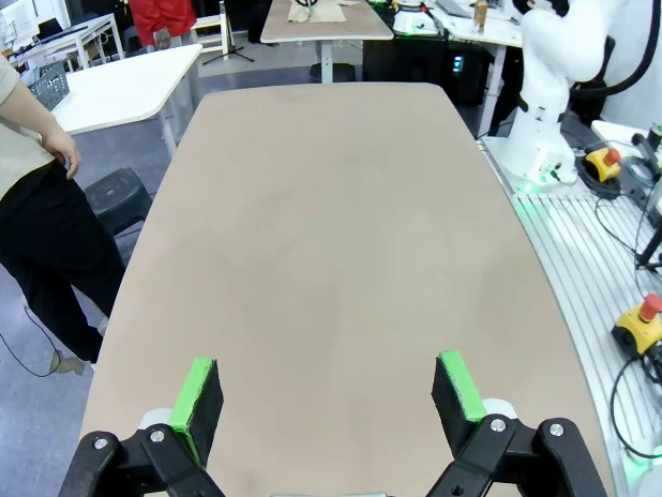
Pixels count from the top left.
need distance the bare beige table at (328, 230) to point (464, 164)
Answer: 30.1 cm
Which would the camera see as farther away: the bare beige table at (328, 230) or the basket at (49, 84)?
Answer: the basket
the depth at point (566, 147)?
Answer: 80.7 cm
